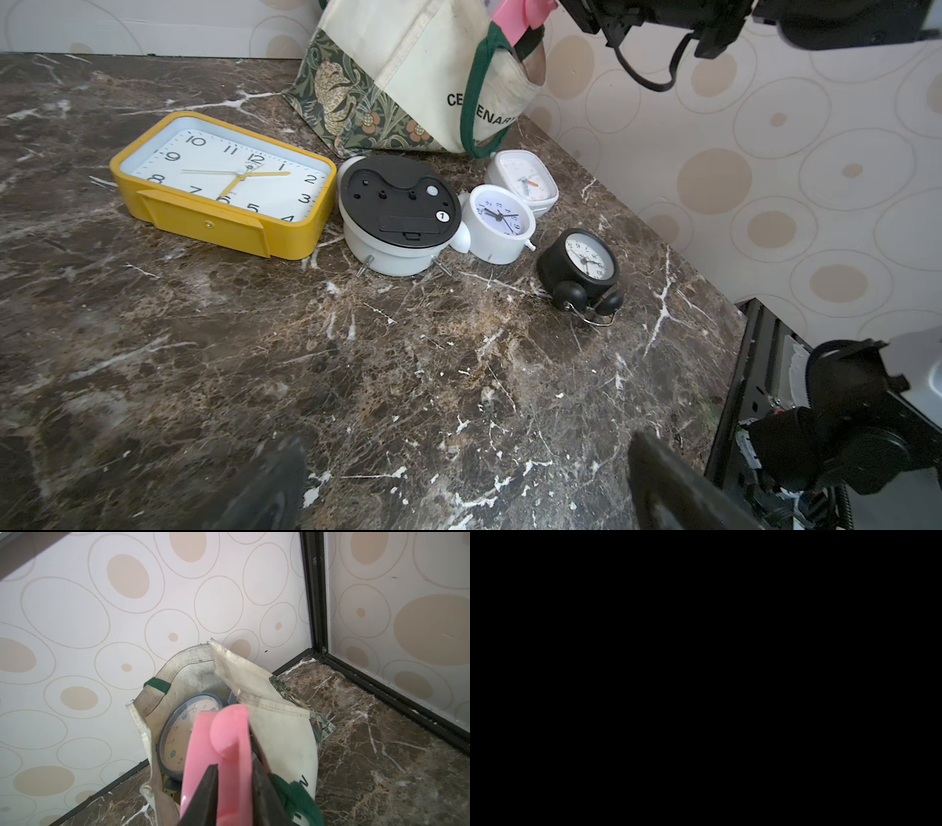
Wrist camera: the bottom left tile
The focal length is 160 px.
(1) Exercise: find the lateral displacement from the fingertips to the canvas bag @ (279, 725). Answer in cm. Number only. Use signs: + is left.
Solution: -5.4
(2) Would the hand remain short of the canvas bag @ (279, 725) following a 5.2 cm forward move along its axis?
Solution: yes
